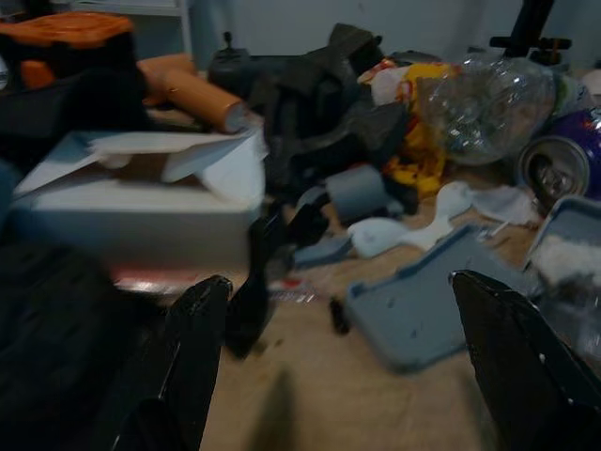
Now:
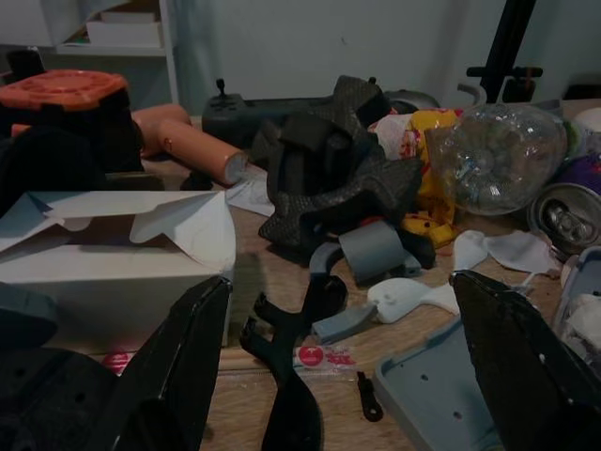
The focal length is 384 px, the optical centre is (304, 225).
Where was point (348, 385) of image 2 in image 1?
[322, 306]
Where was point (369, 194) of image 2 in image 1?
[355, 138]
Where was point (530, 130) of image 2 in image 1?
[516, 79]
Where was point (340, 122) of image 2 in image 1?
[332, 68]
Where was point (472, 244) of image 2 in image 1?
[456, 195]
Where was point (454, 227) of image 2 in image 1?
[442, 180]
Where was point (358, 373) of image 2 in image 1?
[331, 296]
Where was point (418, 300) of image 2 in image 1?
[396, 240]
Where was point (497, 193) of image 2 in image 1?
[481, 141]
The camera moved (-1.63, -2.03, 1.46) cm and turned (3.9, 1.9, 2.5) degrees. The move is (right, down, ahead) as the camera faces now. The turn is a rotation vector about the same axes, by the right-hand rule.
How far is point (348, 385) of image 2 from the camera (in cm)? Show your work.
Same point in image 1: (322, 306)
Lens distortion: small
Without the rotation = (322, 306) rotated by (-3.9, -1.9, -2.5) degrees = (314, 333)
Shift in y = 333 − 385 = -52 px
Pixels from centre = 333 − 225 = 108 px
Depth = (focal length × move down − pixels from centre × move ahead) ÷ shift = (384 × (-2.03) − 108 × 1.46) ÷ (-52) = (-779.52 − 157.68) ÷ (-52) = -937.2 ÷ (-52) = 18.0 cm
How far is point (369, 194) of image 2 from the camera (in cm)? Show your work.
Same point in image 1: (355, 138)
Lens distortion: small
Without the rotation = (355, 138) rotated by (-3.9, -1.9, -2.5) degrees = (338, 164)
Shift in x = 338 − 369 = -31 px
Pixels from centre = 338 − 304 = 34 px
Depth = (focal length × move right − pixels from centre × move ahead) ÷ shift = (384 × (-1.63) − 34 × 1.46) ÷ (-31) = (-625.92 − 49.64) ÷ (-31) = -675.56 ÷ (-31) = 21.8 cm
